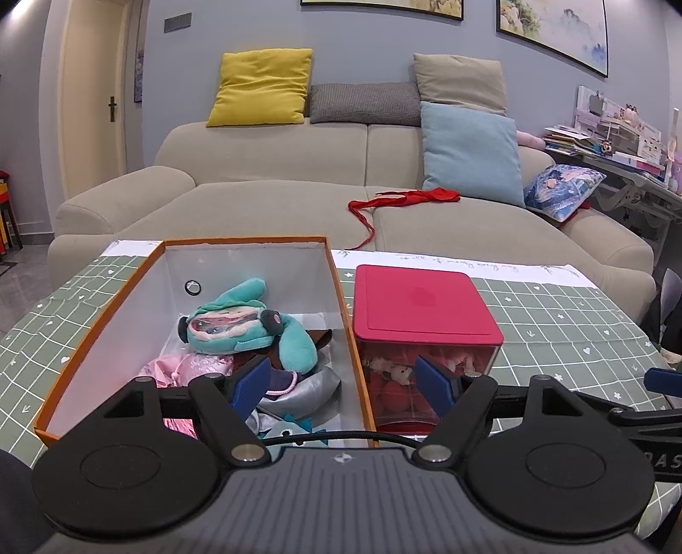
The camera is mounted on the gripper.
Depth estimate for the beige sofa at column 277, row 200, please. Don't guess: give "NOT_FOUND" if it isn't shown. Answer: approx. 94.7 centimeters
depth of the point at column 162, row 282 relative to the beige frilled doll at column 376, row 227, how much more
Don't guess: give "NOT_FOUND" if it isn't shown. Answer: NOT_FOUND
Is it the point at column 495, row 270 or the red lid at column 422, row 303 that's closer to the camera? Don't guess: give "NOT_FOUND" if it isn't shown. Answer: the red lid at column 422, row 303
